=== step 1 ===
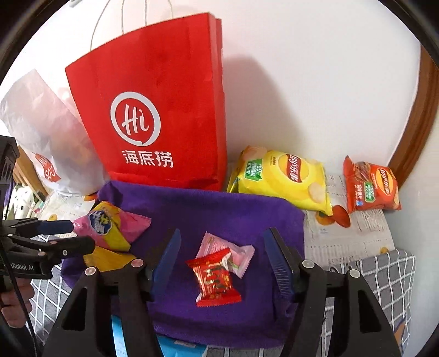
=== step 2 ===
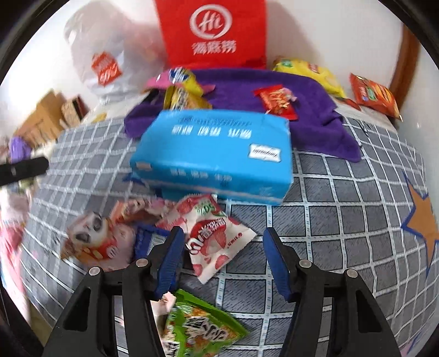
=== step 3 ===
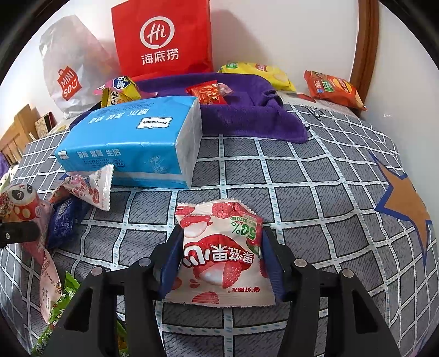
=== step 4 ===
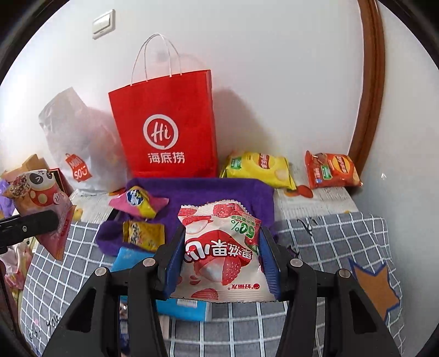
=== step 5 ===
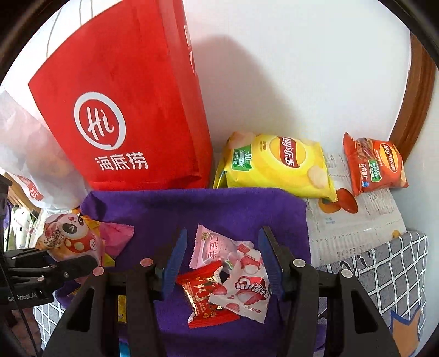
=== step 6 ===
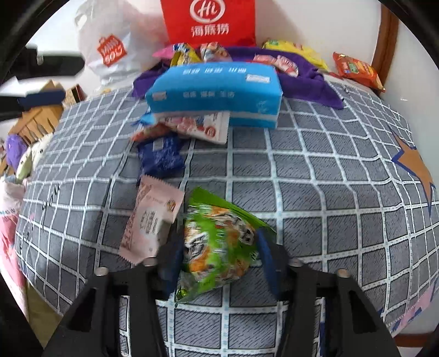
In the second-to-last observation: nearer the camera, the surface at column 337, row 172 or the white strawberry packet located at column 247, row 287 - The white strawberry packet located at column 247, row 287.
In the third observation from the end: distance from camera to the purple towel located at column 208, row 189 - 15.8 inches.
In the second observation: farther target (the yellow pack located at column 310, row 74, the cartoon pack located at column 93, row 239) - The yellow pack.
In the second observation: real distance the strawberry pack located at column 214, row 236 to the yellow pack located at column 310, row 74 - 15.5 inches.
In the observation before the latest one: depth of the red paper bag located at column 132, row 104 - 5.2 inches.
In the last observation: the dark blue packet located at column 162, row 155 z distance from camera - 6.3 inches.
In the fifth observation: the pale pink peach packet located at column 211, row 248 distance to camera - 7.0 inches.
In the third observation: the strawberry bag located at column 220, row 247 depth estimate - 3.7 inches.
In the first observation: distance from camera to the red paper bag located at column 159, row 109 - 6.8 inches.
